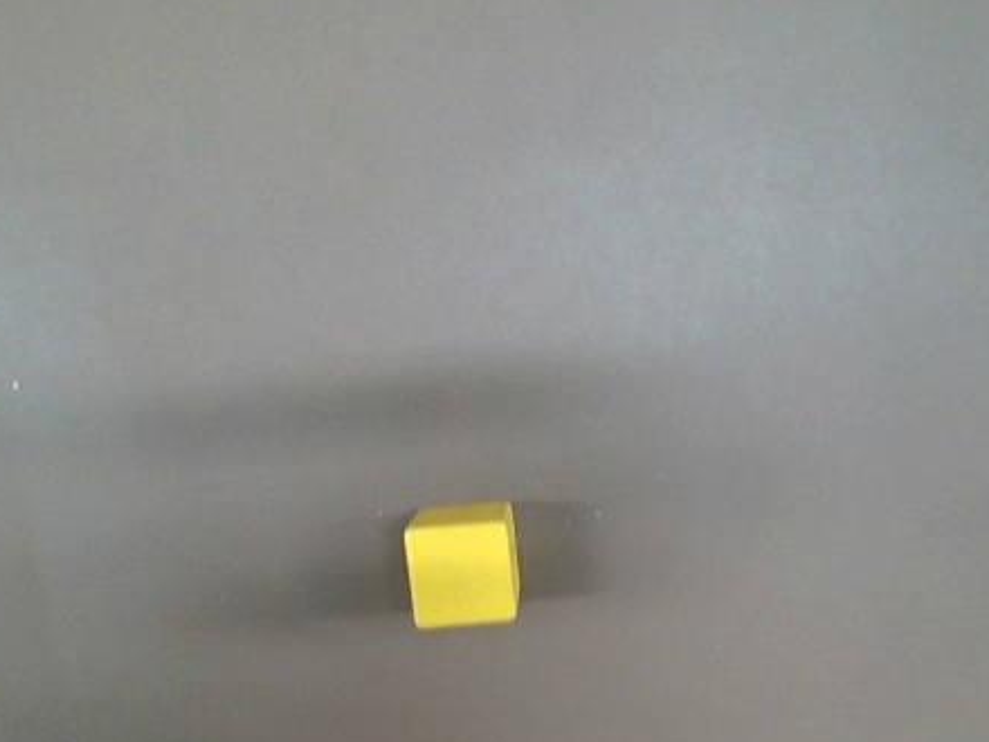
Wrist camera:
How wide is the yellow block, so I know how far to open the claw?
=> 5.3 centimeters.
